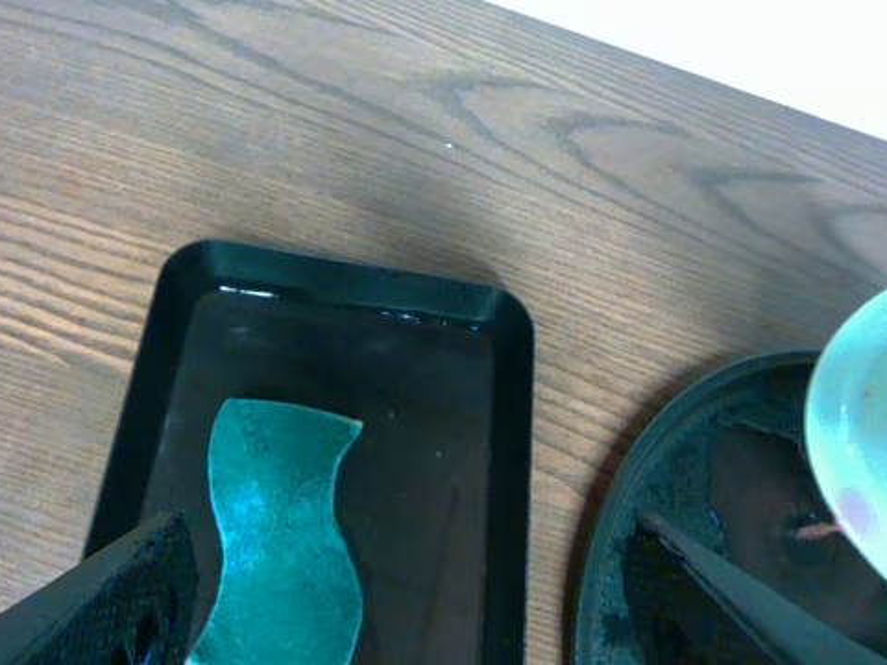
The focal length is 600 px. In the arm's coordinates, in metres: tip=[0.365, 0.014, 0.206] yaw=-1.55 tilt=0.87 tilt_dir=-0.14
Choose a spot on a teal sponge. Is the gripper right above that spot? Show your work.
Teal sponge: at (289, 527)
Going straight down, the gripper lands at: (327, 568)
Offset right in the picture ~ -0.018 m
Offset up in the picture ~ 0.016 m
Picture right, in the arm's axes = (cos(yaw), sin(yaw)) = (cos(-1.55), sin(-1.55)) = (0.021, -1.000)
Picture up, in the arm's axes = (-sin(yaw), cos(yaw)) = (1.000, 0.021)
Move = offset right * picture right + offset up * picture up = -0.018 * (0.021, -1.000) + 0.016 * (1.000, 0.021) = (0.016, 0.018) m
Goal = tip + move = (0.365, 0.014) + (0.016, 0.018) = (0.381, 0.032) m
Length of the move = sqrt(0.016**2 + 0.018**2) = 0.024 m
Lined up (within 0.02 m)? 0.024 >= 0.02, so no
